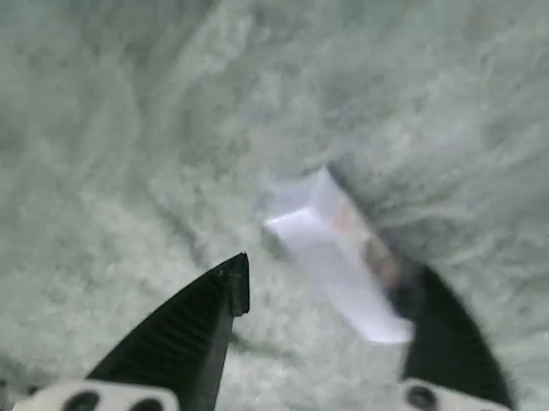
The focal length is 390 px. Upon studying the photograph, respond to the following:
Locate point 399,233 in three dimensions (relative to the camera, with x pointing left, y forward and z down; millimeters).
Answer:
(-35, 117, 8)

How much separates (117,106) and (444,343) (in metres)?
0.102

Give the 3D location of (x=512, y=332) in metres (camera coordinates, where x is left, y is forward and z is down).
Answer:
(-0.082, 0.138, 0.045)

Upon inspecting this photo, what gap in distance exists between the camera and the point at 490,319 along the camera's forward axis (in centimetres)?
13.5

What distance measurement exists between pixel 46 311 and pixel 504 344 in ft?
0.628

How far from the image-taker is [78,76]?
100mm

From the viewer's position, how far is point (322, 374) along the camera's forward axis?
0.173 m

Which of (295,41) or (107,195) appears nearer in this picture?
(295,41)

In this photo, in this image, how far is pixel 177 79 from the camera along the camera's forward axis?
0.317 feet

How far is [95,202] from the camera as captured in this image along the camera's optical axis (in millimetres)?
128

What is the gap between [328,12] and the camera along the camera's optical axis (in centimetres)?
8.3

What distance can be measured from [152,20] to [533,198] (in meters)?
0.106

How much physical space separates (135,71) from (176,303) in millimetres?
61

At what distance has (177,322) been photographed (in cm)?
9.8

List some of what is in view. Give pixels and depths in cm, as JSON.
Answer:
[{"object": "small white block", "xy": [334, 256], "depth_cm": 12.0}]

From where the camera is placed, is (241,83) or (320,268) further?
(320,268)

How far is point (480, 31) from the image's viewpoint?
8.1cm

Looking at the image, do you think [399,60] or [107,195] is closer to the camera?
[399,60]
